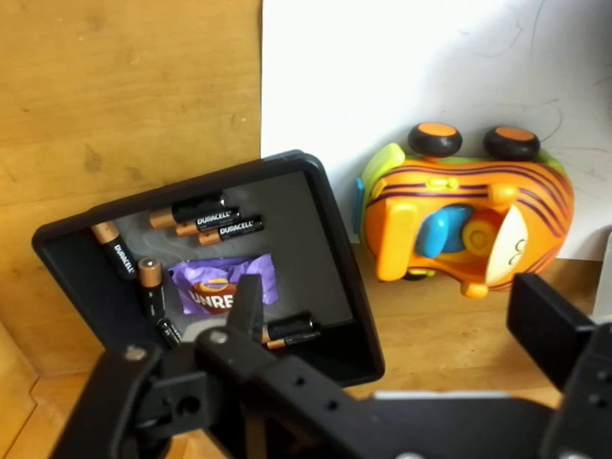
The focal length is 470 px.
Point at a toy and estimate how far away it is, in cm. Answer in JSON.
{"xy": [464, 217], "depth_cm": 25.0}
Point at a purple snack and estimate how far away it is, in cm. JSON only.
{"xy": [206, 278], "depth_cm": 30.4}
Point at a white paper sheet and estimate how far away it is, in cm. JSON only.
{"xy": [475, 64], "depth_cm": 25.1}
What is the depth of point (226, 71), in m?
0.26
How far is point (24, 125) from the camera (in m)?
0.28
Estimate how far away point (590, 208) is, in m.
0.30
